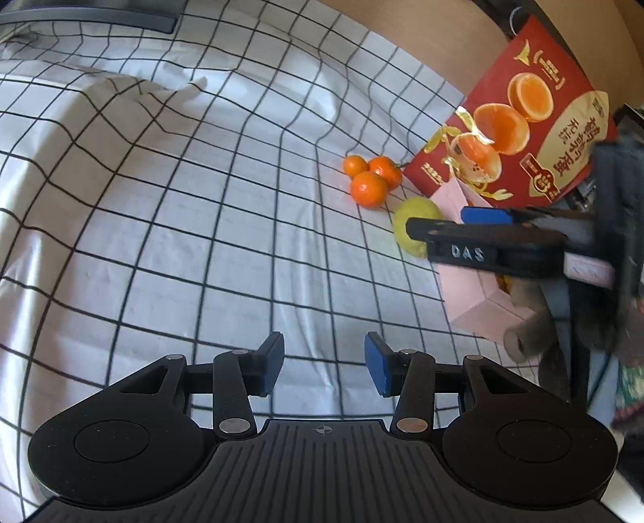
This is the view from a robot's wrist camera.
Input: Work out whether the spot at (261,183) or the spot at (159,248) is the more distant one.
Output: spot at (261,183)
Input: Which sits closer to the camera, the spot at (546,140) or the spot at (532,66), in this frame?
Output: spot at (532,66)
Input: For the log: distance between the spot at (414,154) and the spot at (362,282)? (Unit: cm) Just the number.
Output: 28.5
